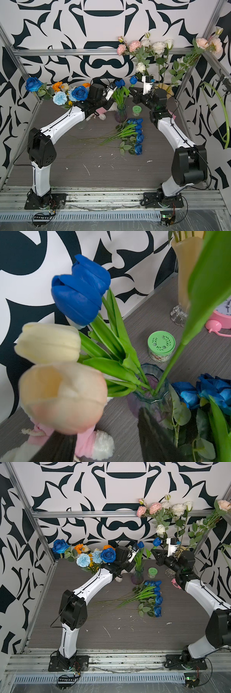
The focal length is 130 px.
Give the two-axis move, ignoring depth, that centers the gripper on the plush toy at column 97, row 444. Use centimeters.
Lining up the fingers on the plush toy at column 97, row 444 means moving them 1.6 cm to the left and 20.1 cm down.
Tell me how much farther the gripper must advance to line up with the plush toy at column 97, row 444. Use centimeters.
To be level with the plush toy at column 97, row 444, the gripper must still advance 8.1 cm.
